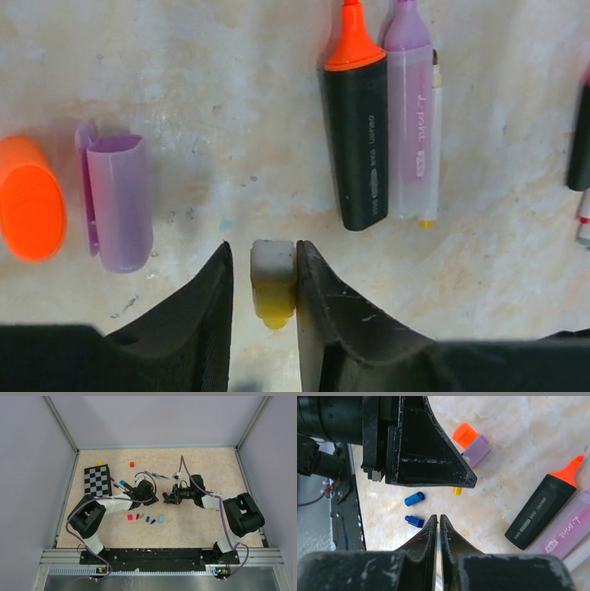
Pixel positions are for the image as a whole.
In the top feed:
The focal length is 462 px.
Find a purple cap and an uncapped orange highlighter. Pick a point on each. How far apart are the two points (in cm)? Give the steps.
Purple cap: pixel (119, 201), depth ≈ 13.1 cm
Uncapped orange highlighter: pixel (357, 128), depth ≈ 18.1 cm
Gap across the image ≈ 8.2 cm
Depth gap = 18.1 - 13.1 = 5.0 cm
Straight-line distance = sqrt(gap across the image^2 + depth gap^2) = sqrt(8.2^2 + 5.0^2) = 9.6 cm
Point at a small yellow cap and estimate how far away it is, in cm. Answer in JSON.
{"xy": [274, 296], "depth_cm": 13.0}
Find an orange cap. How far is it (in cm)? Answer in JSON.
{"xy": [27, 198], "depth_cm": 11.0}
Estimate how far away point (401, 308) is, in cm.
26.0
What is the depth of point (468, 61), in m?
0.23
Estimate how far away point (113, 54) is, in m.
0.14
